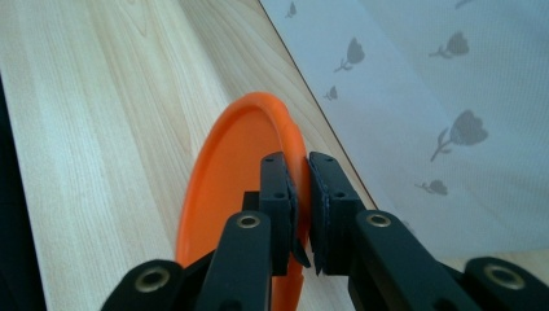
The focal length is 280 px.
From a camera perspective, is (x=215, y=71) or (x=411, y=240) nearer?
(x=411, y=240)

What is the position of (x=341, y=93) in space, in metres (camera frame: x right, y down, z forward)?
(0.057, -0.052, 0.237)

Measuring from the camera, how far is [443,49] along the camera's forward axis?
0.147 m

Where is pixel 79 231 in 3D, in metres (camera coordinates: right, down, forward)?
(-0.141, 0.055, 0.202)

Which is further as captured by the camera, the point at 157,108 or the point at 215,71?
the point at 215,71

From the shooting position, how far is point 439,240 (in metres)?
0.195

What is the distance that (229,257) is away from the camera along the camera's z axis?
0.199ft

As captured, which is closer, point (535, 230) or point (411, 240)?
point (411, 240)

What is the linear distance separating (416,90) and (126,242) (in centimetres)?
22.2

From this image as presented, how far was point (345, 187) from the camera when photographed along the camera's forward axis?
0.085 metres

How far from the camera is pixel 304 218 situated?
9.3 cm

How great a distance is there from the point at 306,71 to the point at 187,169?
0.148 m

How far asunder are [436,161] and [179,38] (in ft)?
0.863

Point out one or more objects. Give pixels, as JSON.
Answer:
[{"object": "plate", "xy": [240, 161]}]

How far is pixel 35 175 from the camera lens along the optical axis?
213mm

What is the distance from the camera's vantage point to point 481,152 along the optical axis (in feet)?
0.480

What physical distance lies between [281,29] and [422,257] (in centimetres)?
28.9

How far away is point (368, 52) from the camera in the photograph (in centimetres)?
19.6
